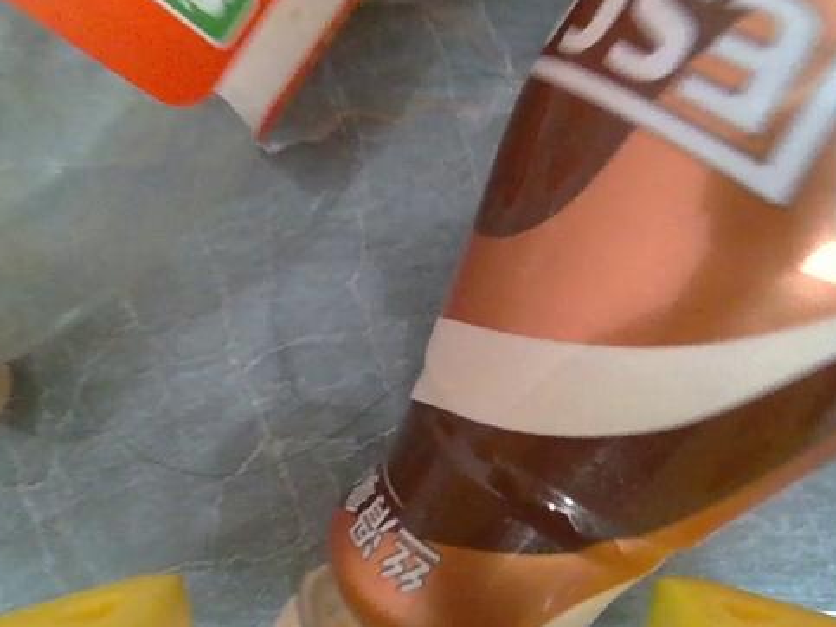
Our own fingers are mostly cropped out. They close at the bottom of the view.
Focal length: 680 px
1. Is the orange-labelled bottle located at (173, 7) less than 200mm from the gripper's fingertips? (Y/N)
Y
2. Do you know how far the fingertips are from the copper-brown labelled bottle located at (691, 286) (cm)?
6.0
